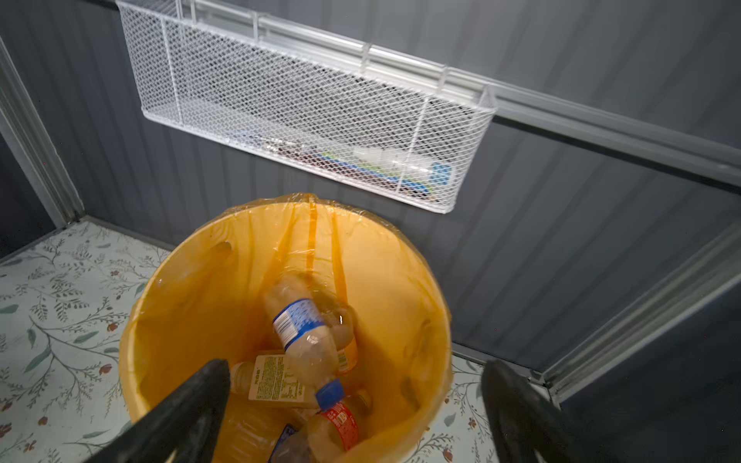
**Should the hand be moved left or right to match up with the blue-labelled bottle located at (x=307, y=333)?**
left

**How far past the fingertips, in the pointing direction, is the blue-labelled bottle located at (x=307, y=333), in centimetres?**
16.8 centimeters

